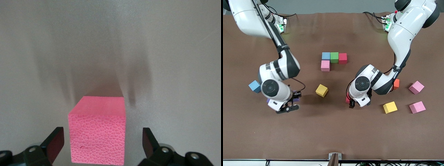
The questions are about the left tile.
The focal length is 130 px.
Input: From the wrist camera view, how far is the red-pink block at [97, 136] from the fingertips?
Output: 25 mm.
